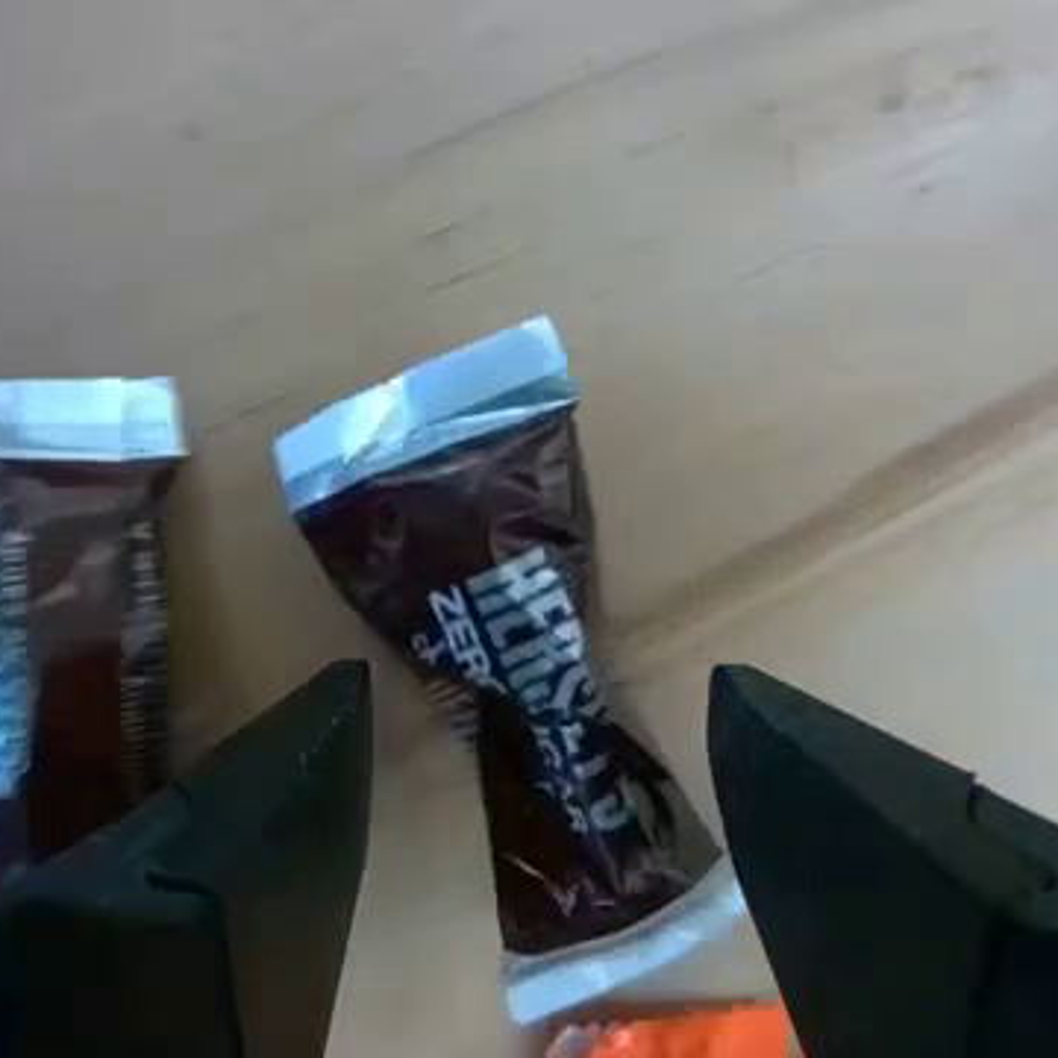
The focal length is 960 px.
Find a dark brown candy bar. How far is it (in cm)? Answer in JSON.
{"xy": [521, 692], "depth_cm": 9.8}
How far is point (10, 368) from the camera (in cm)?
10.2
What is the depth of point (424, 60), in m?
0.100
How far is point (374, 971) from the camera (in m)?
0.123
